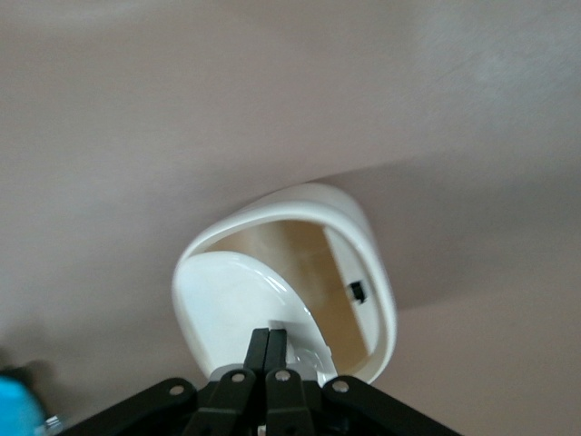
What's the z-distance of the lid located at <237, 300> from the camera (cm)? Roughly is fine. Reply in plain English.
The lid located at <237, 300> has a depth from the camera of 16 centimetres.
What's the z-distance of point <54, 414> from the camera (cm)? Roughly is fine. Reply in plain English.
Point <54, 414> has a depth from the camera of 46 centimetres.
What's the z-distance of point <217, 54> from the camera (cm)? Roughly is fine. Reply in plain English.
Point <217, 54> has a depth from the camera of 31 centimetres.
What's the z-distance of point <476, 309> from the camera (cm)? Roughly is fine. Reply in plain English.
Point <476, 309> has a depth from the camera of 33 centimetres.
What's the z-distance of point <391, 91> from the camera (cm)? Roughly is fine. Reply in plain English.
Point <391, 91> has a depth from the camera of 30 centimetres.
